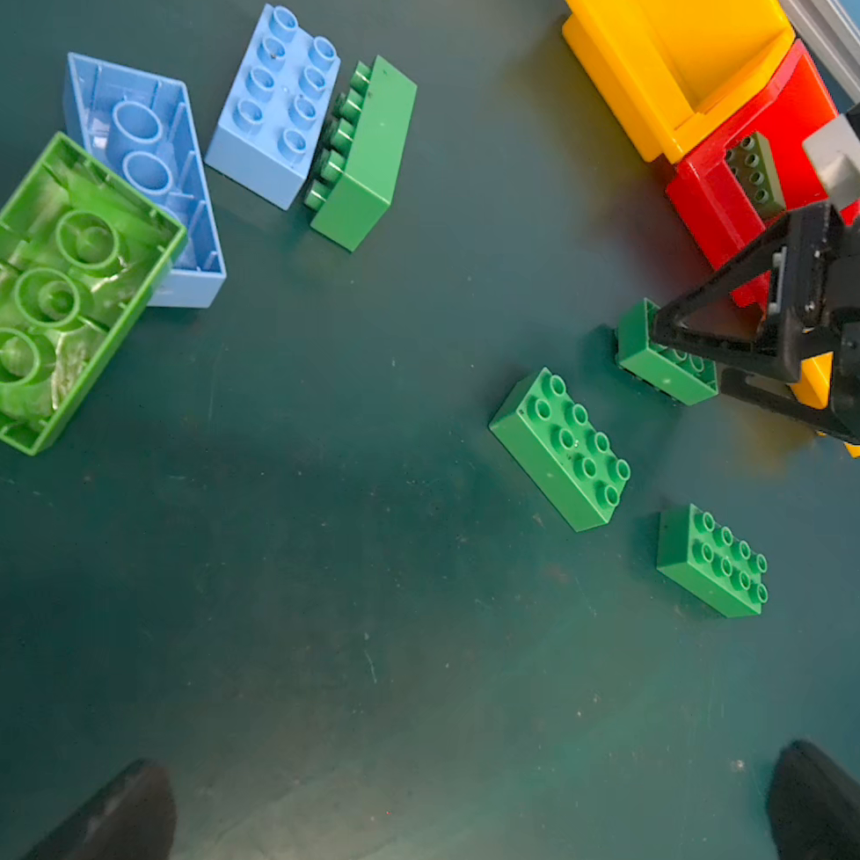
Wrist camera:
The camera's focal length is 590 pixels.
the green lego at (26, 326) L/R of the fingertips:
left
the green lego at (26, 326) distance along gripper axis (cm):
7.8
the green lego at (26, 326) vert. offset from the tool axis, wrist cam (cm; count down as positive):
-4.7
lateral and vertical fingertip move to the green brick at (348, 194) (cm; use signs: + is left and down):
[+3.8, -6.5]
measured depth of the blue brick at (260, 150) (cm):
20.2
